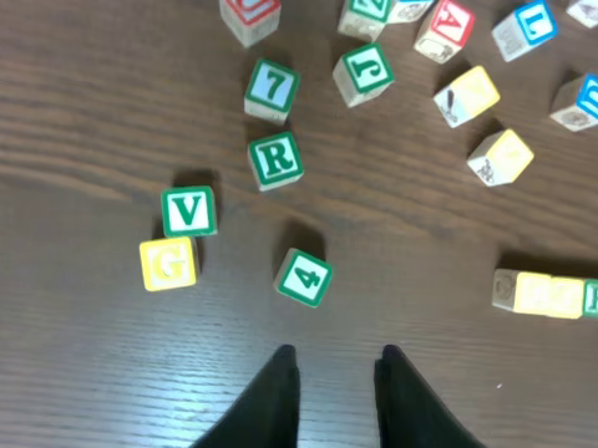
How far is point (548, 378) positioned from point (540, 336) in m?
0.037

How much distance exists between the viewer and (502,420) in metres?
0.317

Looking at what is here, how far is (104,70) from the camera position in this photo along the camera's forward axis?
0.285 m

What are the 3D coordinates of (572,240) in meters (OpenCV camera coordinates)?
(0.237, 0.015, 0.329)

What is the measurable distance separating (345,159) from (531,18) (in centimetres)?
18.1

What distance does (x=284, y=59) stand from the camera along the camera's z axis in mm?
301

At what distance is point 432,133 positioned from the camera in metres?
0.315

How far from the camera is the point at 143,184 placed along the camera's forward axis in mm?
286

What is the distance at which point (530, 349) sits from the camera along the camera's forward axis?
321 millimetres

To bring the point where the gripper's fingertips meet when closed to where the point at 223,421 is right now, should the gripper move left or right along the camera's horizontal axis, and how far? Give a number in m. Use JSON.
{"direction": "left", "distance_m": 0.019}

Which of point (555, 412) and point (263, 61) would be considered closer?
point (263, 61)

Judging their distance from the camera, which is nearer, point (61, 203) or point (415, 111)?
point (61, 203)

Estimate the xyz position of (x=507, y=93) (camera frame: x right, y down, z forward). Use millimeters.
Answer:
(175, -109, 324)

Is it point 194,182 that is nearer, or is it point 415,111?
point 194,182

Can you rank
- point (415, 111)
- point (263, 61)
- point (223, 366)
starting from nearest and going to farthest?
point (263, 61) < point (223, 366) < point (415, 111)

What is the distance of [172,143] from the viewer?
0.289 m

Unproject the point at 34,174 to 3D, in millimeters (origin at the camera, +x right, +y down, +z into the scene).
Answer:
(-172, -32, 278)

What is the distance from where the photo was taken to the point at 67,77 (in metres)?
0.282

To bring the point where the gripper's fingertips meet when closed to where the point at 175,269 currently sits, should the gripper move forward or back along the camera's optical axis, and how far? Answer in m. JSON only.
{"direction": "forward", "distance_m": 0.163}

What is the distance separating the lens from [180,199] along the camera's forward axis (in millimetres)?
259

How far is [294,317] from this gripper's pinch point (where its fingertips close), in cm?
20.5

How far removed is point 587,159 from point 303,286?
0.277 meters

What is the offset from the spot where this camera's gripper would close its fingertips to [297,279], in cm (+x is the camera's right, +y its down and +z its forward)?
(-0.8, 0.3, 17.3)

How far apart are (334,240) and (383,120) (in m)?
0.101

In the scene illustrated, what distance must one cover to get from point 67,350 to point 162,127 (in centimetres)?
16.1

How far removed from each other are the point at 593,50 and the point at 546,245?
0.599ft

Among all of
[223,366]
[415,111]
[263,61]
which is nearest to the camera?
[263,61]
